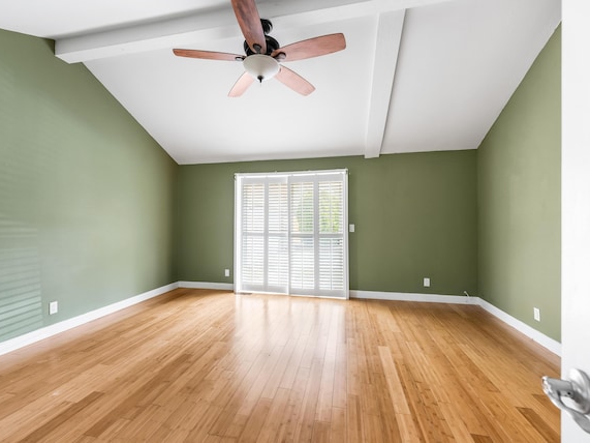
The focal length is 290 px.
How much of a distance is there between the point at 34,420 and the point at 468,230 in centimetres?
512

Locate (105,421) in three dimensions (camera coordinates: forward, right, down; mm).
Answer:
(1717, -1148, 1210)

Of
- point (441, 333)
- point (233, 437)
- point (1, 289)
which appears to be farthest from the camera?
point (441, 333)

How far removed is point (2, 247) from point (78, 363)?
4.20 ft

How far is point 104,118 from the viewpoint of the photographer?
370 cm

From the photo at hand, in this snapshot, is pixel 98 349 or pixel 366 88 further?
pixel 366 88

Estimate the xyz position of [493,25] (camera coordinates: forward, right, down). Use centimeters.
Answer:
(262, 174, -173)

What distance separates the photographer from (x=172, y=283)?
17.0 ft

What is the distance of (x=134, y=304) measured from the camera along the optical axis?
13.7 ft

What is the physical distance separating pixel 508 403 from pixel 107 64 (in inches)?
194

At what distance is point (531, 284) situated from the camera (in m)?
3.06

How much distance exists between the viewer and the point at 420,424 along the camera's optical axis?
1759 millimetres

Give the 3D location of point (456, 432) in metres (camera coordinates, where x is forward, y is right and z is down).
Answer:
(1.70, 0.93, 1.21)

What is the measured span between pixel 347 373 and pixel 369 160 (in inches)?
132

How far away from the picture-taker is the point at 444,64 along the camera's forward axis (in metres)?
3.03

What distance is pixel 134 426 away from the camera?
1683mm

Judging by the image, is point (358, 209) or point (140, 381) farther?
point (358, 209)

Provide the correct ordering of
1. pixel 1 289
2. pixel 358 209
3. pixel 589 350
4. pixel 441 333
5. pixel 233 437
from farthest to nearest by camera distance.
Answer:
pixel 358 209 → pixel 441 333 → pixel 1 289 → pixel 233 437 → pixel 589 350

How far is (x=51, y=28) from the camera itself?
2.72 meters

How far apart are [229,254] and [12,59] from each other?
3624 millimetres

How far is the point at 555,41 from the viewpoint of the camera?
2.62 m

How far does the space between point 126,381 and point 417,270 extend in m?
4.01

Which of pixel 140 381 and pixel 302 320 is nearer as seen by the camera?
pixel 140 381
